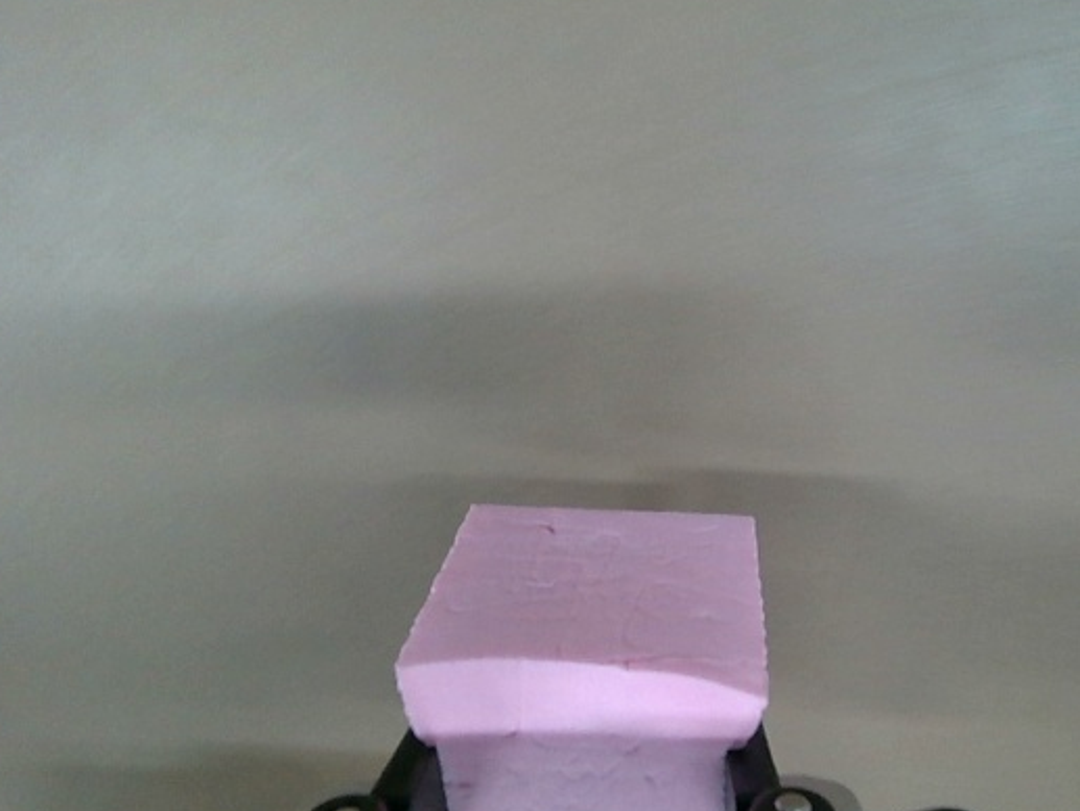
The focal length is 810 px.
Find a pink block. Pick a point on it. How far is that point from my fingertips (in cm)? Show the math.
Where the fingertips would meet: at (589, 734), depth ≈ 16.4 cm
Pink block: at (583, 661), depth ≈ 12.5 cm
Forward = object depth - fingertip depth = 12.5 - 16.4 = -3.9 cm
Right of the fingertips ≈ 0.2 cm
Down from the fingertips ≈ -2.5 cm
Distance = sqrt(forward^2 + right^2 + down^2) = sqrt((-3.9)^2 + 0.2^2 + (-2.5)^2) = 4.6 cm
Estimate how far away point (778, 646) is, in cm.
24.0
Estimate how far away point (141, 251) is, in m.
0.231
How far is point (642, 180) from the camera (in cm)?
21.2
